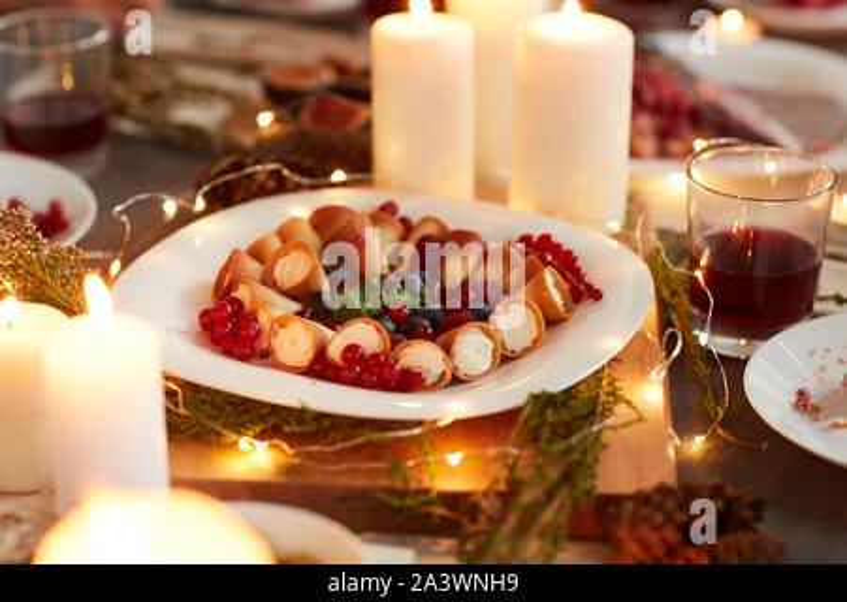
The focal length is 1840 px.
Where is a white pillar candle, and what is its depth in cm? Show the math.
Pixel: (104, 401)
Endpoints: (98, 279), (108, 484)
Size in pixels = √((108 - 98)² + (484 - 279)²) = 205 px
True size ≈ 9.3 cm
Depth = focal length × true size / size in pixels = 1840 × 9.3 / 205 = 83.5 cm
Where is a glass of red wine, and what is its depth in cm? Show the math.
Pixel: (755, 241)
Endpoints: (740, 356), (767, 147)
Size in pixels = √((767 - 740)² + (356 - 147)²) = 211 px
True size ≈ 11.9 cm
Depth = focal length × true size / size in pixels = 1840 × 11.9 / 211 = 103.8 cm
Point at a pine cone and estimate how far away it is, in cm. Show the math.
Pixel: (672, 523)
Endpoints: (608, 523), (780, 544)
Size in pixels = √((780 - 608)² + (544 - 523)²) = 173 px
True size ≈ 8.2 cm
Depth = focal length × true size / size in pixels = 1840 × 8.2 / 173 = 87.2 cm
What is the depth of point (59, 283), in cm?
101.2
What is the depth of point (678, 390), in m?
1.022
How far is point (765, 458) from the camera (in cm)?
96.4
